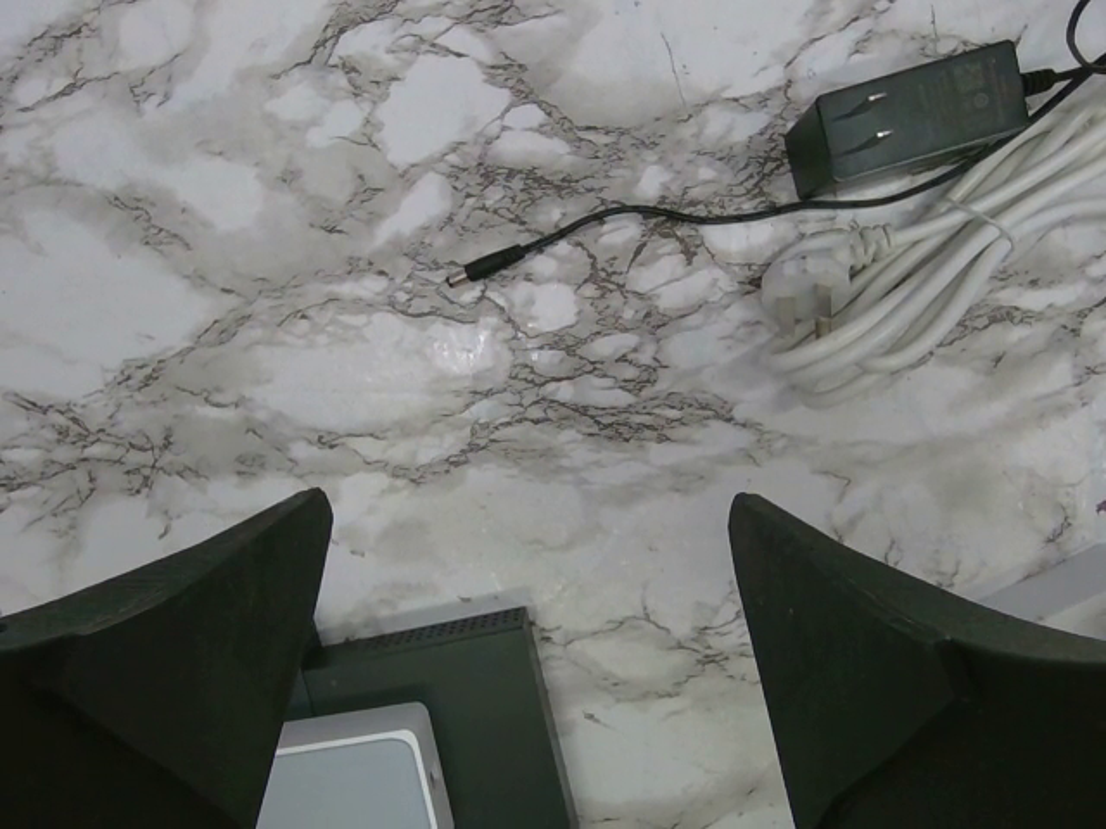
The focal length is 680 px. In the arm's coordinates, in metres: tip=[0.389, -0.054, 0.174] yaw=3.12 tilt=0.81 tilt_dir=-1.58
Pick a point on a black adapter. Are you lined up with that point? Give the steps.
Black adapter: pixel (916, 120)
Going straight down, the gripper lands at: (547, 441)
Offset right in the picture ≈ 0.135 m
Offset up in the picture ≈ 0.123 m
Picture right, in the arm's axes = (cos(yaw), sin(yaw)) = (cos(3.12), sin(3.12)) = (-1.000, 0.022)
Picture up, in the arm's axes = (-sin(yaw), cos(yaw)) = (-0.022, -1.000)
Move = offset right × picture right + offset up × picture up = 0.135 × (-1.000, 0.022) + 0.123 × (-0.022, -1.000) = (-0.138, -0.120) m
Target = tip + move = (0.389, -0.054) + (-0.138, -0.120) = (0.251, -0.174) m
Length of the move = √((-0.138)² + (-0.120)²) = 0.183 m
Lined up (within 0.02 m)? 0.183 ≥ 0.02, so no
